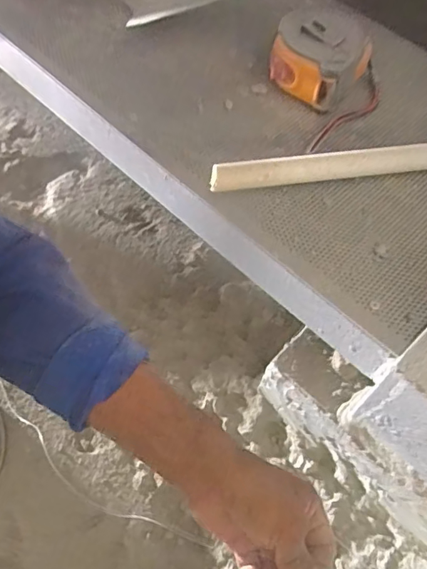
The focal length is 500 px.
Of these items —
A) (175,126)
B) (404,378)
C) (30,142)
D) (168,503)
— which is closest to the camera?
(404,378)

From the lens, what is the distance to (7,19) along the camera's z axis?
501 mm

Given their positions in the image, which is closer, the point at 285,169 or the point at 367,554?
the point at 285,169

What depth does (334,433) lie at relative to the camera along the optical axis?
0.448 m

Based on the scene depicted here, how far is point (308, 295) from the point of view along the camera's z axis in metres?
0.378

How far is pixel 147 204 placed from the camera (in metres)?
0.689

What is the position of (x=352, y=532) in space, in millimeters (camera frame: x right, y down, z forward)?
(135, 242, 473)

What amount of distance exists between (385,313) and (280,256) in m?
0.086

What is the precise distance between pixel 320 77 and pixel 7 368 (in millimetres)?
337

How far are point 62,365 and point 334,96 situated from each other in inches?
12.49

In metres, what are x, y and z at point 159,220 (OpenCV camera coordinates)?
(-0.071, -0.082, 0.676)

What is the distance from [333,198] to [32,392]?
278 mm

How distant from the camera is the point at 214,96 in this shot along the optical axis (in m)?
0.468

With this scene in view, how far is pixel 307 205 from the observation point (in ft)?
1.336

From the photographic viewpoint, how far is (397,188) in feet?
1.366

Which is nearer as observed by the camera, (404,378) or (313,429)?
(404,378)

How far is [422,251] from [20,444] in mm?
432

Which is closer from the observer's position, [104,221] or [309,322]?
[309,322]

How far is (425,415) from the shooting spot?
34.2 centimetres

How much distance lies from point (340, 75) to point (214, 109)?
10.9 centimetres

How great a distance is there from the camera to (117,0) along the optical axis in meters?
0.521

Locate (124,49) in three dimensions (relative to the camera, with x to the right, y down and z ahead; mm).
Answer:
(-87, -225, 505)

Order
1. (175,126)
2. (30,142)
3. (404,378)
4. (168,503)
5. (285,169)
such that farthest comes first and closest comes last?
(30,142) → (168,503) → (175,126) → (285,169) → (404,378)
